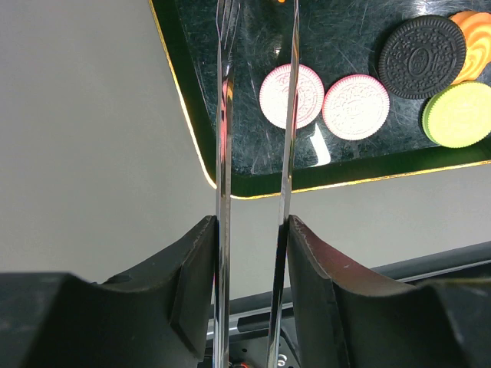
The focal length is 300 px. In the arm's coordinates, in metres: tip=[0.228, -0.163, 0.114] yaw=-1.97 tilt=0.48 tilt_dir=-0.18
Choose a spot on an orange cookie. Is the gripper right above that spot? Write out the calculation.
Orange cookie: pixel (474, 23)
Going straight down, the gripper lands at: (267, 158)
Gap right in the image ≈ 0.121 m
Gap up in the image ≈ 0.093 m
Image right, in the arm's axes = (cos(yaw), sin(yaw)) = (cos(-1.97), sin(-1.97)) = (-0.389, -0.921)
Image up, in the arm's axes = (-sin(yaw), cos(yaw)) = (0.921, -0.389)
Move = gap right × image right + gap up × image up = 0.121 × (-0.389, -0.921) + 0.093 × (0.921, -0.389) = (0.039, -0.148) m
New position = tip + move = (0.228, -0.163) + (0.039, -0.148) = (0.267, -0.311) m
Length of the move = √(0.039² + (-0.148)²) = 0.153 m
Lined up (within 0.02 m)? 0.153 ≥ 0.02, so no
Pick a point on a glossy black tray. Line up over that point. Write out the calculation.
Glossy black tray: pixel (343, 34)
Going straight down, the gripper lands at: (267, 158)
Gap right in the image ≈ 0.049 m
Gap up in the image ≈ 0.089 m
Image right, in the arm's axes = (cos(yaw), sin(yaw)) = (cos(-1.97), sin(-1.97)) = (-0.389, -0.921)
Image up, in the arm's axes = (-sin(yaw), cos(yaw)) = (0.921, -0.389)
Move = gap right × image right + gap up × image up = 0.049 × (-0.389, -0.921) + 0.089 × (0.921, -0.389) = (0.063, -0.080) m
New position = tip + move = (0.228, -0.163) + (0.063, -0.080) = (0.291, -0.243) m
Length of the move = √(0.063² + (-0.080)²) = 0.102 m
Already lined up (within 0.02 m)? 0.102 ≥ 0.02, so no
